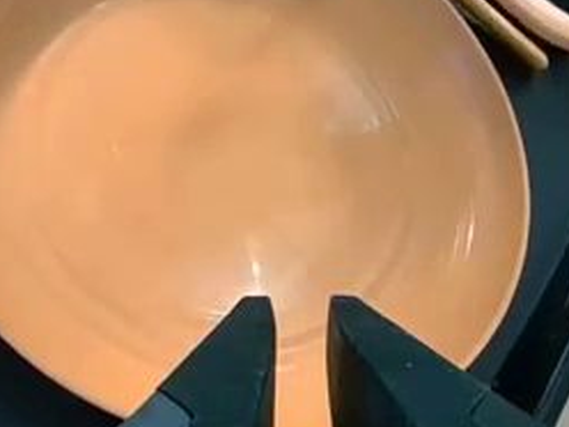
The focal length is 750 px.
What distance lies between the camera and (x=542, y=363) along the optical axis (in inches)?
12.40

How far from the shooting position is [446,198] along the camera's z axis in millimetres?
333

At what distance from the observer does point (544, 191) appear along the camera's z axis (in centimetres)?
36.9

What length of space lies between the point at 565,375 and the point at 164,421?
274 millimetres

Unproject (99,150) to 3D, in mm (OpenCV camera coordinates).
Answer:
(-74, -25, 293)

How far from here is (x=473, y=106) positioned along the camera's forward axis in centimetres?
34.2

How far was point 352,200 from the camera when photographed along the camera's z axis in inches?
12.80

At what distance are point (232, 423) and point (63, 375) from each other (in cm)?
17.3

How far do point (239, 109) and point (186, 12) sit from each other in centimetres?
5.3

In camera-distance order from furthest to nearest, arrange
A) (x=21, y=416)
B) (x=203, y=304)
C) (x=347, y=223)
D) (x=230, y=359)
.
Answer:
(x=347, y=223) > (x=203, y=304) > (x=21, y=416) > (x=230, y=359)

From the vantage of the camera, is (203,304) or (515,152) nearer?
(203,304)

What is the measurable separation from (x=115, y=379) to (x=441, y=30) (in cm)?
22.0

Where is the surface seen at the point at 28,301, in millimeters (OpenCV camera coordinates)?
(-87, 30, 247)

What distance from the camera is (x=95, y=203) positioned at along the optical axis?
11.17 inches

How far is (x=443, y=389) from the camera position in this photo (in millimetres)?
77

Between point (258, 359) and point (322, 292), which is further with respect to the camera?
point (322, 292)

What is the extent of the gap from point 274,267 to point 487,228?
9.2cm

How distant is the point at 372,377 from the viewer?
83mm

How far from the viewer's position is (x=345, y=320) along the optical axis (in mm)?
98

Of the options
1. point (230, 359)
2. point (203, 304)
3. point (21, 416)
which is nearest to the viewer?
point (230, 359)

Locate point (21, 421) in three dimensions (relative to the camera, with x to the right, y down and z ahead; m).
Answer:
(-0.090, 0.071, 0.248)

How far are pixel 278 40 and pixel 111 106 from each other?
0.089 meters

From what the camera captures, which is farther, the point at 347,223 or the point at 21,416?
the point at 347,223
